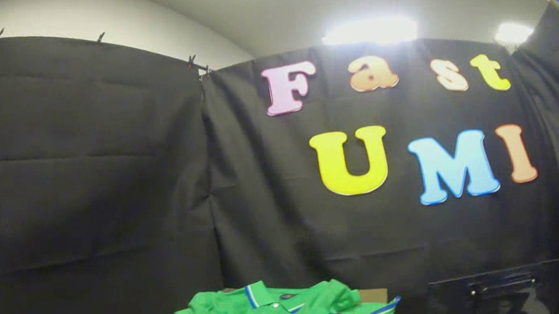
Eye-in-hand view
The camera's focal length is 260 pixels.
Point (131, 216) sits 76.2cm from the camera.
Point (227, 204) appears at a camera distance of 104.8cm.
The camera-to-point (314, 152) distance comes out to 110.8cm.
